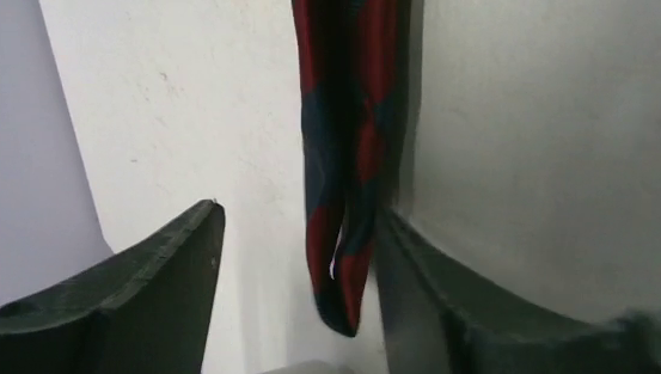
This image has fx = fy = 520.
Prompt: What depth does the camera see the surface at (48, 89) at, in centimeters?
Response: 51.1 cm or so.

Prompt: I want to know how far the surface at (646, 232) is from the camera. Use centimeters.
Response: That's 10.4 cm.

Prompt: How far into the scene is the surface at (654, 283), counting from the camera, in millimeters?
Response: About 107 mm.

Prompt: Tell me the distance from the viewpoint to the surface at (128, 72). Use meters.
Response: I'd say 0.332 m.

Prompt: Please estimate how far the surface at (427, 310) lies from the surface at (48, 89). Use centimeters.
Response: Around 54.1 cm.

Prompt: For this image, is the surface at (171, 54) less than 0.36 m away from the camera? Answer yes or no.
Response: Yes

